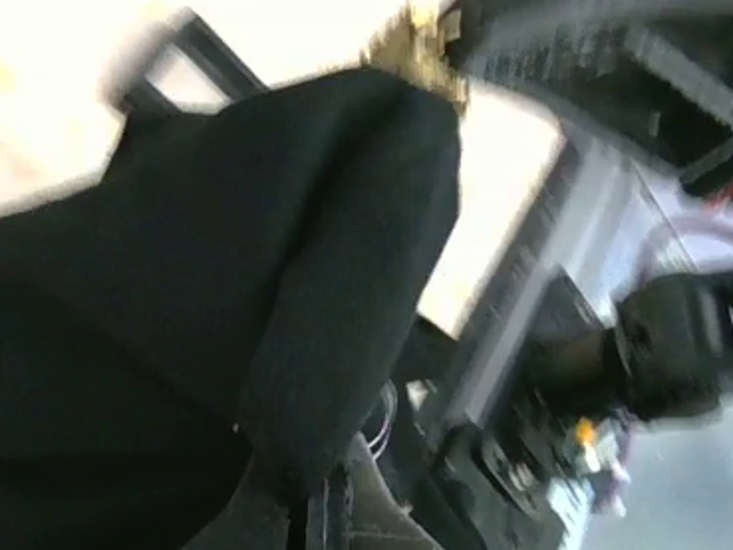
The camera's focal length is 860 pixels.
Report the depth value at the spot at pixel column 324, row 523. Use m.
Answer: about 0.101 m
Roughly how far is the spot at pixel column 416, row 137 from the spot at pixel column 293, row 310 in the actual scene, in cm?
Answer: about 3.5 cm
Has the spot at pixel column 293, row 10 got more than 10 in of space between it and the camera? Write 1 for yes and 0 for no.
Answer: 1
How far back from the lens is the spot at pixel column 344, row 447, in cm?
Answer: about 12.2 cm
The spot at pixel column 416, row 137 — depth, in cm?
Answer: about 13.9 cm
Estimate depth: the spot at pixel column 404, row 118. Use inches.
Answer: about 5.5 in
